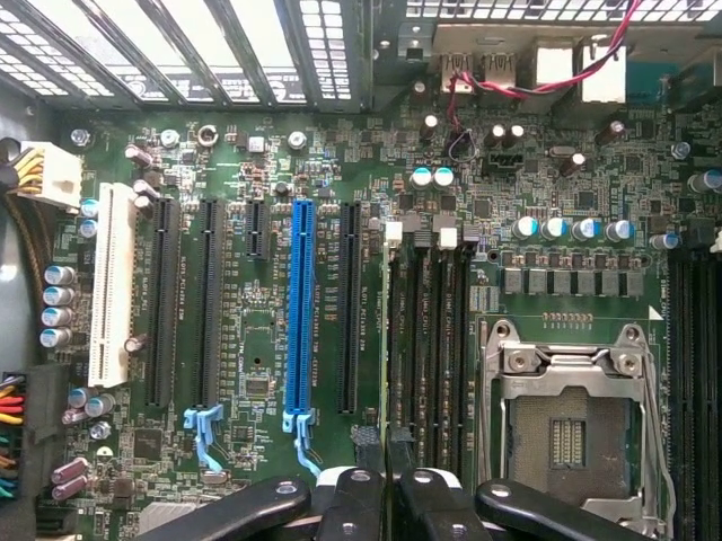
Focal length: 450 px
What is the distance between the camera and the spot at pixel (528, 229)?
~19 cm.
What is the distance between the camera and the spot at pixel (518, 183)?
~20 cm.
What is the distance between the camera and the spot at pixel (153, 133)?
~20 cm.
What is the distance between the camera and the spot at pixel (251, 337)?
~20 cm.
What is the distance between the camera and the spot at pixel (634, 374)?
~19 cm.
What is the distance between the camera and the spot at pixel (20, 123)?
~19 cm.
